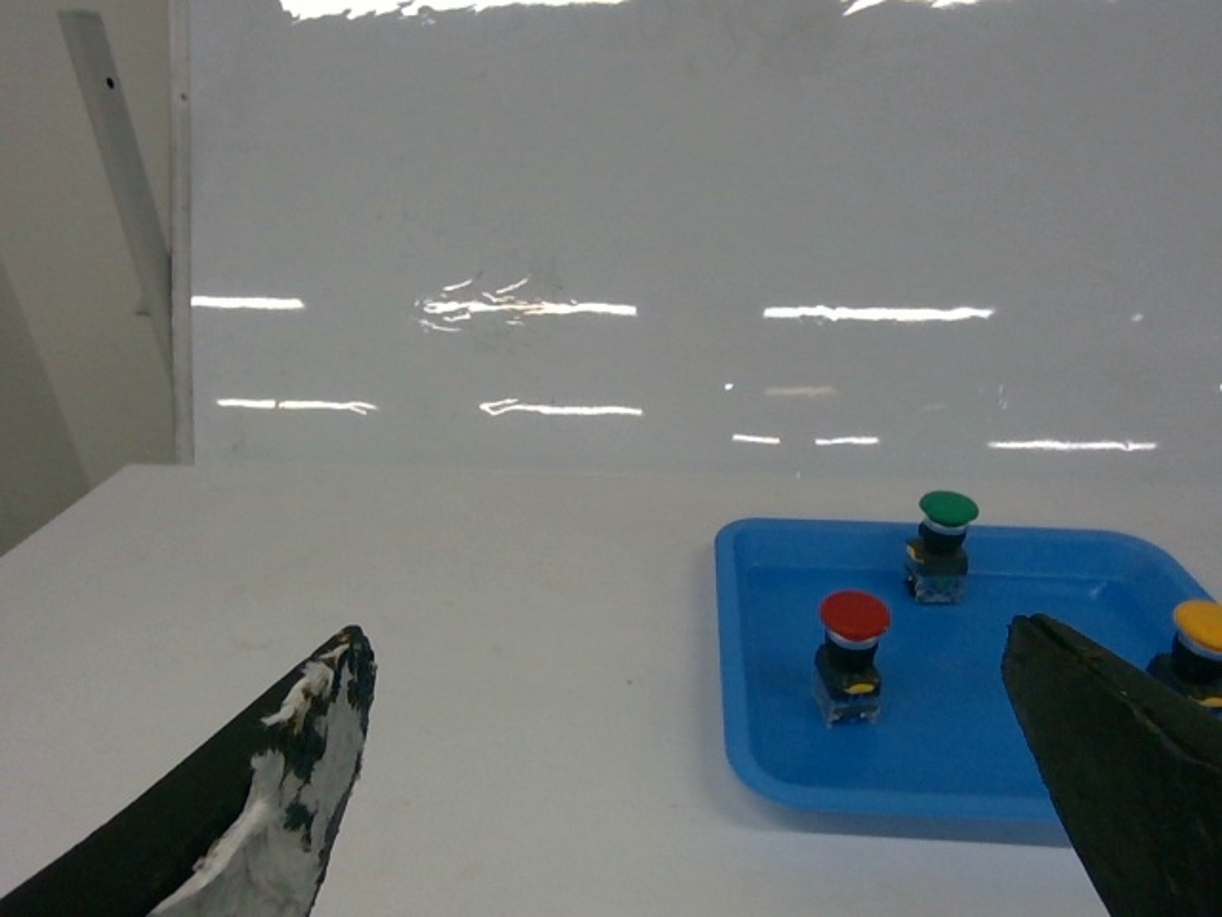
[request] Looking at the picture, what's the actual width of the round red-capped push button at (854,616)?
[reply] About 3.7 centimetres
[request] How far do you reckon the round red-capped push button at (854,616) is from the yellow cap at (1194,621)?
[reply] About 18.8 centimetres
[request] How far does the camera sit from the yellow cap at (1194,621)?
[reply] About 41.9 centimetres
